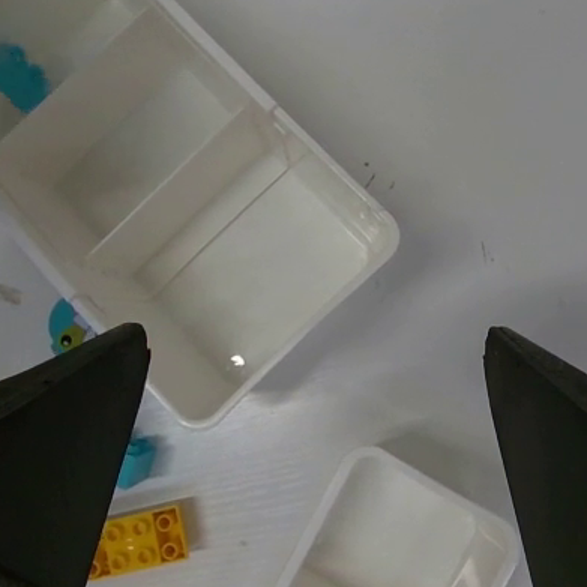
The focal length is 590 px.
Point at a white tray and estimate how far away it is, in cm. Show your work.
Location: (164, 192)
Opposite edges: (22, 246), (224, 53)
Size in pixels = sqrt((224 - 22)**2 + (246 - 53)**2) = 279 px
Real size ~ 14.3 cm
Distance from the camera = focal length * real size / size in pixels = 590 * 14.3 / 279 = 30.2 cm
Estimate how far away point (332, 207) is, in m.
0.38
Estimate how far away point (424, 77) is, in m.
0.39
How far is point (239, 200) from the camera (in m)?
0.39
